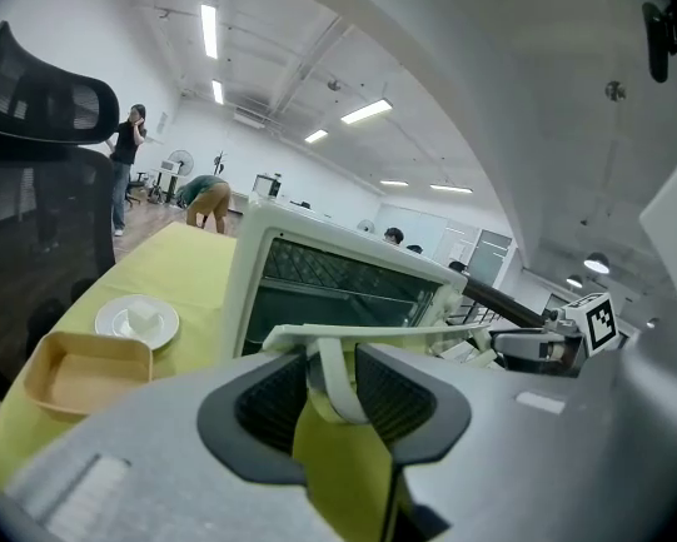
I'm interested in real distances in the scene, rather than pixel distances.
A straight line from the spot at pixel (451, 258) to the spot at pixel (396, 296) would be 5.19 metres long.
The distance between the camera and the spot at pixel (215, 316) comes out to 0.37 metres.
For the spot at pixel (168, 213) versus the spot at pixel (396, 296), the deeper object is the spot at pixel (168, 213).
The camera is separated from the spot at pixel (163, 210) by 3.14 metres.
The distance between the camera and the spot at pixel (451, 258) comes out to 4.64 metres.
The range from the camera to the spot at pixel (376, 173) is 5.47 metres.
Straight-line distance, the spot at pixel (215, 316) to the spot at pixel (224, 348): 0.22 metres.
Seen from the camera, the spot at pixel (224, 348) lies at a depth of 0.19 metres.
